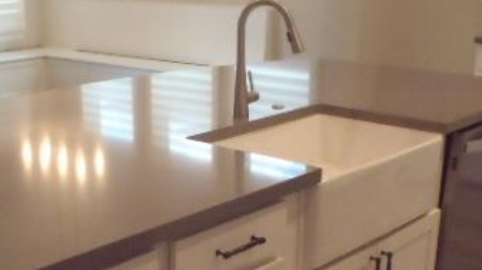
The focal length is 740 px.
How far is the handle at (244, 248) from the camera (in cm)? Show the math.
Endpoints: (216, 257), (265, 237)
Physical size ≈ 12.9 cm
Size in pixels = √((265 - 216)² + (257 - 237)²) = 53 px
Depth = focal length × physical size / size in pixels = 740 × 12.9 / 53 = 180.1 cm
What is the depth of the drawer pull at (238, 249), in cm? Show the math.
Endpoints: (216, 257), (265, 237)
Physical size ≈ 12.9 cm
Size in pixels = √((265 - 216)² + (257 - 237)²) = 53 px
Depth = focal length × physical size / size in pixels = 740 × 12.9 / 53 = 180.1 cm
